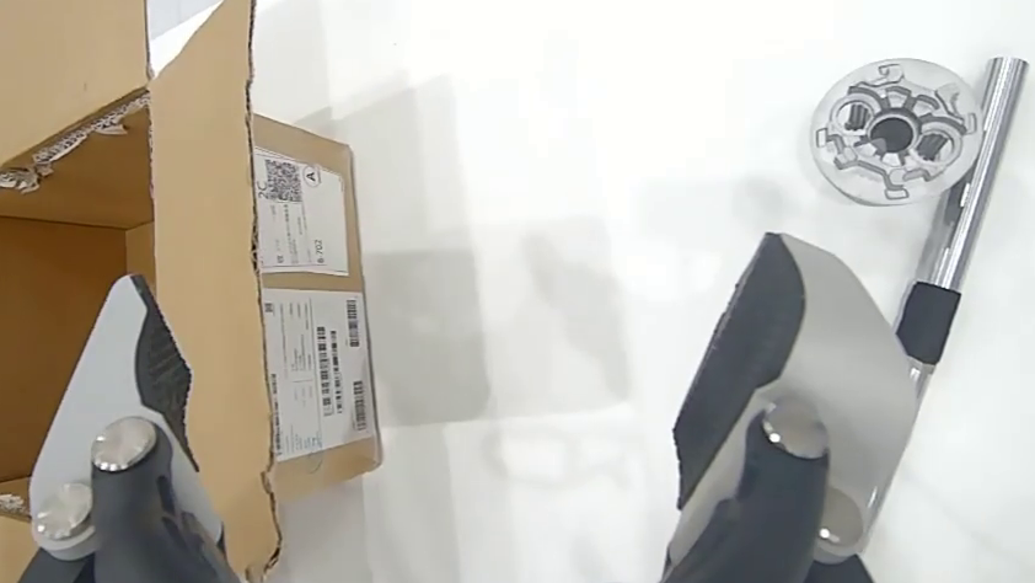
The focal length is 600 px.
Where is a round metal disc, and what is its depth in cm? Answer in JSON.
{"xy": [889, 134], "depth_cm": 23.2}
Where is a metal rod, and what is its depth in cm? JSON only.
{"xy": [956, 208], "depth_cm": 25.7}
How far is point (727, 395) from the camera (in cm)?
8.8
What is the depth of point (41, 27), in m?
0.370
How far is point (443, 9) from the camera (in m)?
0.419
